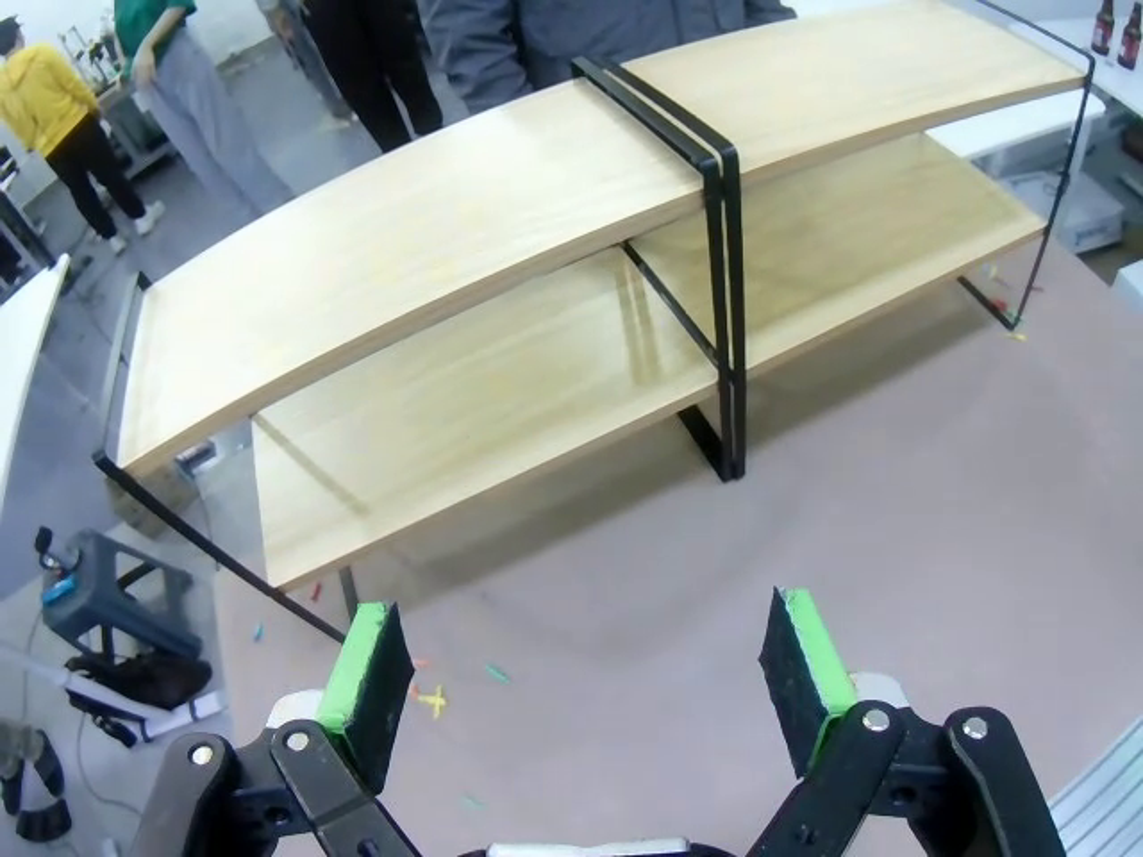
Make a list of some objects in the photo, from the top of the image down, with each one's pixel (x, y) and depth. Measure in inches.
gray plastic stool: [83, 591], 51.7 in
black bag: [163, 681], 56.2 in

